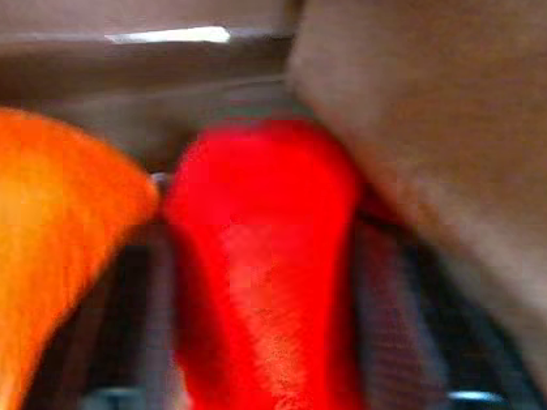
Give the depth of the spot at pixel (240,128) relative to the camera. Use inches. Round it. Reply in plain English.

Estimated at 4 inches.

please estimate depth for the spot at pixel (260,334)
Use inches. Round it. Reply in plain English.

It's about 3 inches away.

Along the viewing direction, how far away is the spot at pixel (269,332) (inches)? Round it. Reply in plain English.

Approximately 3 inches.

